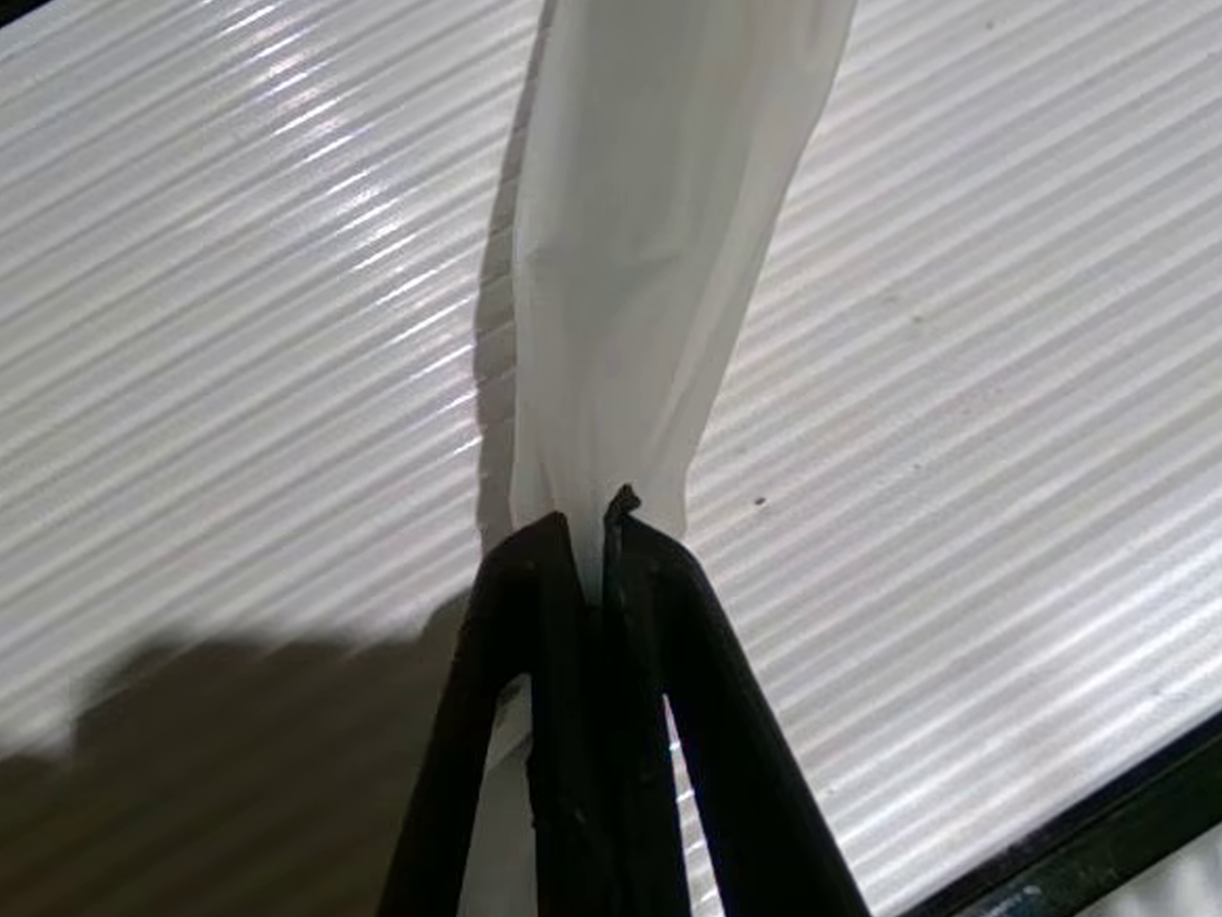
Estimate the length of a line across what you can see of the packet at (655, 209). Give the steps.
True size ≈ 3.1 cm
Edge pixels: (520, 178), (769, 236)
Size in pixels = √((769 - 520)² + (236 - 178)²) = 256 px
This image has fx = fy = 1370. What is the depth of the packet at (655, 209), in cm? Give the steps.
Depth = focal length × true size / size in pixels = 1370 × 3.1 / 256 = 16.6 cm
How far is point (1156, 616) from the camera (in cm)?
15.3
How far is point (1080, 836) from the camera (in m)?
0.146
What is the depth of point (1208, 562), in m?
0.154
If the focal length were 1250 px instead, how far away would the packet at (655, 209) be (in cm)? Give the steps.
Depth = focal length × true size / size in pixels = 1250 × 3.1 / 256 = 15.1 cm
